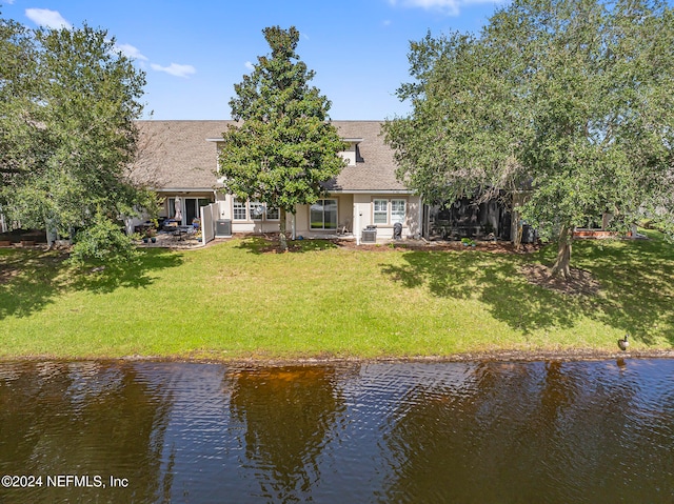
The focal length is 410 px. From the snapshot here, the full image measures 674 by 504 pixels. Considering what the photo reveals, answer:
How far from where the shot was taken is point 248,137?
19.3 metres

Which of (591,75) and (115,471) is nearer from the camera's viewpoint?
(115,471)

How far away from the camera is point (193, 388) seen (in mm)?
11023

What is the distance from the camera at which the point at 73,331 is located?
13.9m

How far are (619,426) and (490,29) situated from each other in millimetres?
15510

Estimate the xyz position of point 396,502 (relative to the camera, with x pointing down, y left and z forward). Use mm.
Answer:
(4441, -1054, 7316)

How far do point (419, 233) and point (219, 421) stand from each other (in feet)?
57.7

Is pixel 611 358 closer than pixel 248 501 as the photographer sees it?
No

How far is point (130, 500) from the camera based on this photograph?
733 cm

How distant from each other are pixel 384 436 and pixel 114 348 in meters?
9.19

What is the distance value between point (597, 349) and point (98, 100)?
21522 mm

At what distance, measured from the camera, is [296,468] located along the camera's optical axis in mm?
8117

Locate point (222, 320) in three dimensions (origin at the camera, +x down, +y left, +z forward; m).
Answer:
(2.44, 4.08, 14.74)

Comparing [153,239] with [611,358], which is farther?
[153,239]

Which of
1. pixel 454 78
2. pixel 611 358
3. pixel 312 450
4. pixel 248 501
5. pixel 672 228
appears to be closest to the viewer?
pixel 248 501

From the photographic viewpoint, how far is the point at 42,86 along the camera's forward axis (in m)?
16.6

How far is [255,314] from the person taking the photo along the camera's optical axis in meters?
15.2

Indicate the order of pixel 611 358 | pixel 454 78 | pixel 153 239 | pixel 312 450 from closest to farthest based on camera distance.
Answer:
1. pixel 312 450
2. pixel 611 358
3. pixel 454 78
4. pixel 153 239

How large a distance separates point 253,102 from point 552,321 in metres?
15.8

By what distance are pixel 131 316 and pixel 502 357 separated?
42.1 ft

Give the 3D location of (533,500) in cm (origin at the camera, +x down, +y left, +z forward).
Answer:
(445, -351, 739)

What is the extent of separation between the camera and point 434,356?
13.1 metres

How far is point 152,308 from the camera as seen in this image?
15328mm
